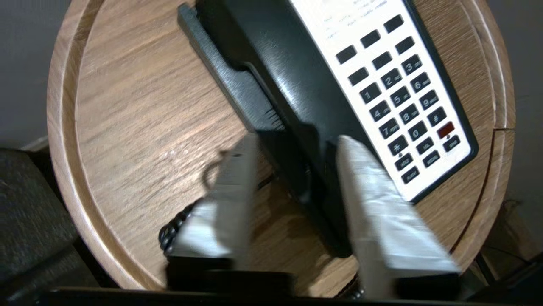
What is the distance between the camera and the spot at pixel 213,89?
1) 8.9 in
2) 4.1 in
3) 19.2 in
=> 1
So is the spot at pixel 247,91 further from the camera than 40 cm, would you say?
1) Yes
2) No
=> 2
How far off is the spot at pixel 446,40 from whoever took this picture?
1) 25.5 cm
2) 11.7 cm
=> 1
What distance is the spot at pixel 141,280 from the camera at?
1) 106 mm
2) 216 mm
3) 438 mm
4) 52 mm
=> 2
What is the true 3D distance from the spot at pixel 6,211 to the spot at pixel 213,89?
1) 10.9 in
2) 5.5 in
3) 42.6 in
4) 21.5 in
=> 4
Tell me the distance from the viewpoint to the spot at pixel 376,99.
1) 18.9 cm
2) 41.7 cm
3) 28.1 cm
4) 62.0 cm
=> 1
